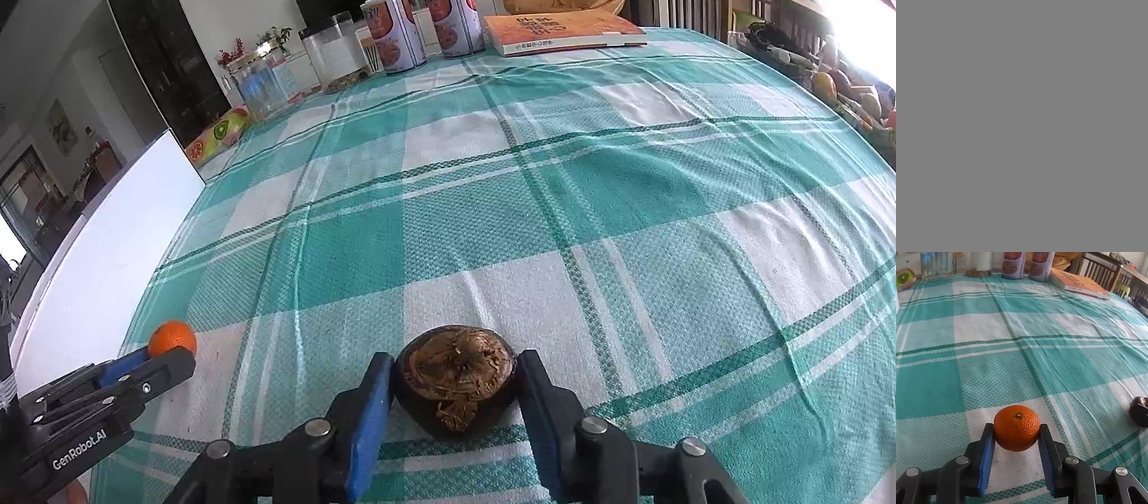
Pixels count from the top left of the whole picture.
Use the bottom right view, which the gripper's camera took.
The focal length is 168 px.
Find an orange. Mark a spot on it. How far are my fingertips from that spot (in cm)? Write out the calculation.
Where the fingertips would meet: pixel (1015, 428), depth ≈ 13.1 cm
Orange: pixel (1017, 431), depth ≈ 10.2 cm
Forward = object depth - fingertip depth = 10.2 - 13.1 = -2.9 cm
Right of the fingertips ≈ 0.1 cm
Down from the fingertips ≈ -0.6 cm
Distance = √(forward² + right² + down²) = √((-2.9)² + 0.1² + (-0.6)²) = 3.0 cm
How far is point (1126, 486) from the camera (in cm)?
5.0
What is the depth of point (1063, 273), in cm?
47.4
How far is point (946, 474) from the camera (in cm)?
6.2
